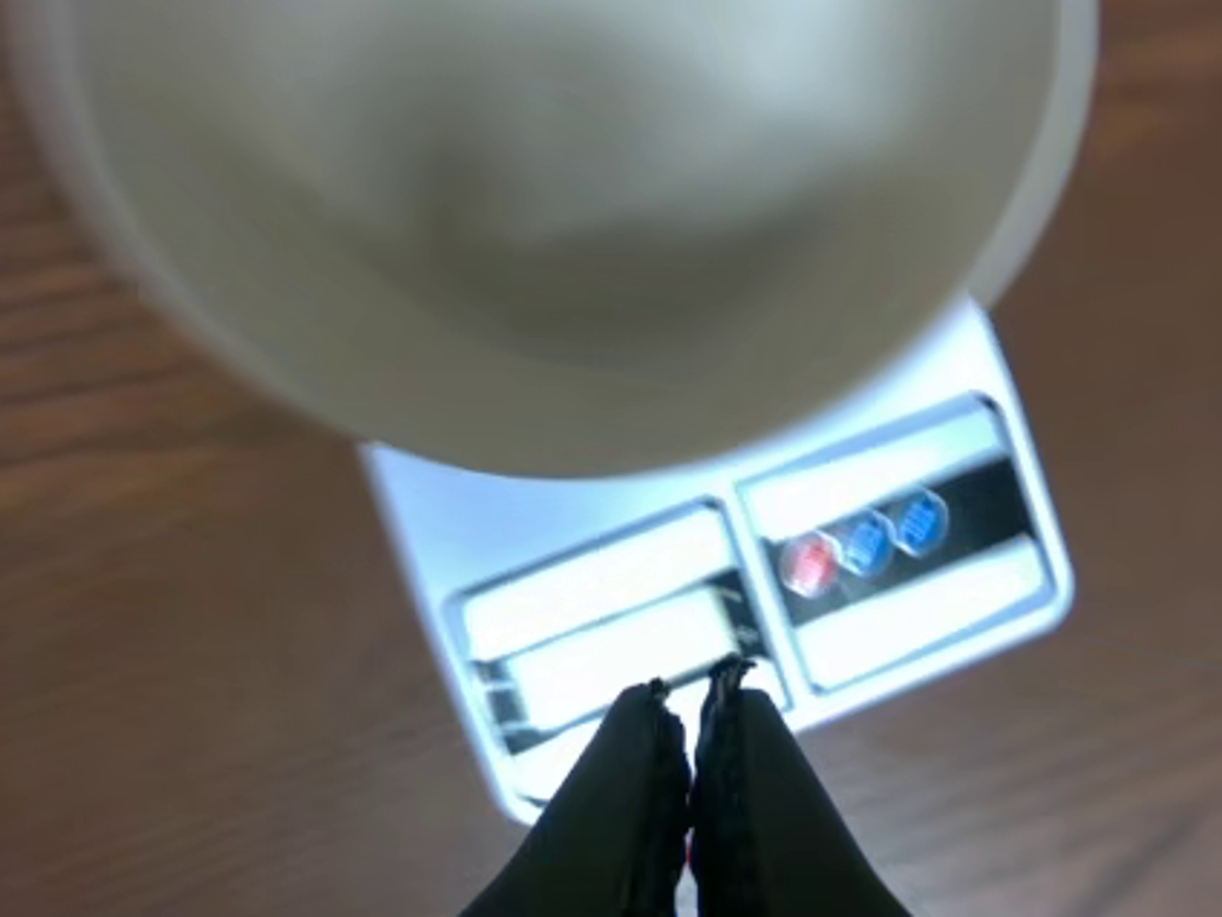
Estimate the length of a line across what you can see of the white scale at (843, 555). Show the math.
True size ≈ 15.2 cm
Edges: (433, 640), (1031, 439)
Size in pixels = √((1031 − 433)² + (640 − 439)²) = 631 px
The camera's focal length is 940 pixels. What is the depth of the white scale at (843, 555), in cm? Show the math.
Distance from the camera = focal length × true size / size in pixels = 940 × 15.2 / 631 = 22.6 cm
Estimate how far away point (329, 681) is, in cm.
23.2
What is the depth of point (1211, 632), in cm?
25.4
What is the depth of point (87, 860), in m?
0.22
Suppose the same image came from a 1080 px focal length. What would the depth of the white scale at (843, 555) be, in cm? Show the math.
Distance from the camera = focal length × true size / size in pixels = 1080 × 15.2 / 631 = 26.0 cm
